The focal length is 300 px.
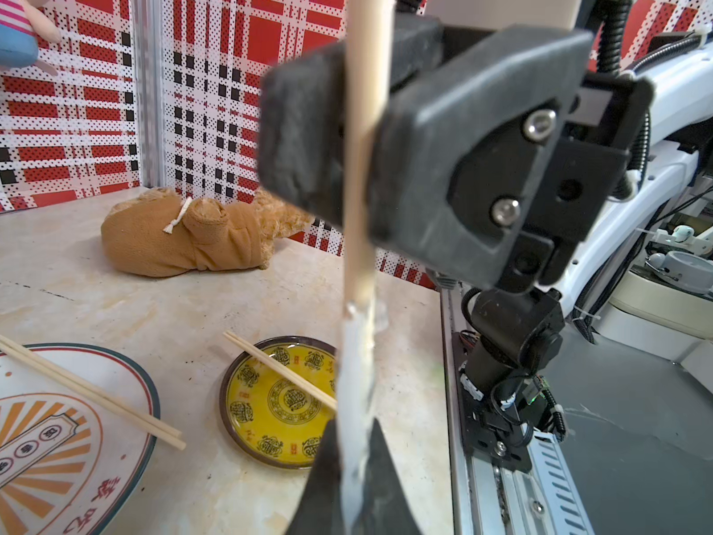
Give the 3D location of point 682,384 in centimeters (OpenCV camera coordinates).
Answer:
(58.4, 19.7, 55.4)

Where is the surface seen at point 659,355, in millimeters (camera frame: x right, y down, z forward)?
(608, 166, 619)

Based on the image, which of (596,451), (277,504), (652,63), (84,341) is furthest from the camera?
(596,451)

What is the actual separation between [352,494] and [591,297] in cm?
72.2

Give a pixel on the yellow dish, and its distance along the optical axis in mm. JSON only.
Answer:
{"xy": [270, 430], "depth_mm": 281}

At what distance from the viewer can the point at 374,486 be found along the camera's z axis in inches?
2.61

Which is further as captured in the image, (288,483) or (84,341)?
(84,341)

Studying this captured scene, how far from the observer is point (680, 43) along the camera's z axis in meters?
0.252

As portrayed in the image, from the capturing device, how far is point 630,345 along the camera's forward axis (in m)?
0.624

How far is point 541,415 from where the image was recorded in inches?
15.47

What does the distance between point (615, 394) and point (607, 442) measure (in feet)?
0.409

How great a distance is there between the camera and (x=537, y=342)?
1.029ft

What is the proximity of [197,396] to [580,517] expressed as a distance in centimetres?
38.7

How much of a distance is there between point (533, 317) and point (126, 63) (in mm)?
844

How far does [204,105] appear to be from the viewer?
2.172 ft

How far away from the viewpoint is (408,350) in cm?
44.2

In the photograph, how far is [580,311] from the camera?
626mm

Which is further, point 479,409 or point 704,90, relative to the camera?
point 479,409

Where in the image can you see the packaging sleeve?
(354, 370)
